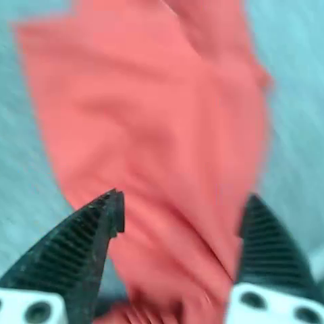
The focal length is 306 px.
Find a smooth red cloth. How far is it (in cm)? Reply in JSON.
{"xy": [155, 135], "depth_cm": 22.9}
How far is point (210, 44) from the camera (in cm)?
21.8
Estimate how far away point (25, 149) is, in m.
0.226
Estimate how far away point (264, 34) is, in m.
0.220
